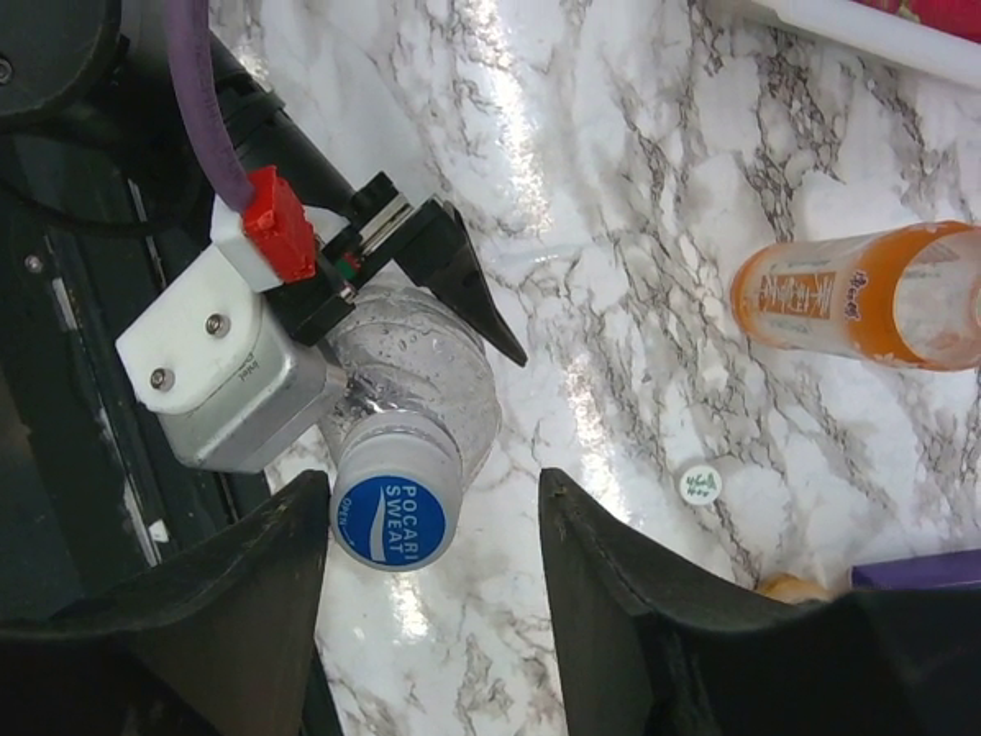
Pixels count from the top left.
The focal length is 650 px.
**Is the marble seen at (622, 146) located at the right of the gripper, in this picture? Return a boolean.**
true

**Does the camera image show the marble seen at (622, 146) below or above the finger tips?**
above

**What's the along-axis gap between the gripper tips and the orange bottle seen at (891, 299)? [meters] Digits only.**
0.11

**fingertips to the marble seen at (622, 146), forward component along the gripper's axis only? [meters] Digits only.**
0.31

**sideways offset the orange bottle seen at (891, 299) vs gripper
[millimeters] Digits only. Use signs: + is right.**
177

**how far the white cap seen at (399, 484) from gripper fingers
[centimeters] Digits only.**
1

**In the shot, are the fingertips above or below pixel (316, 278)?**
below

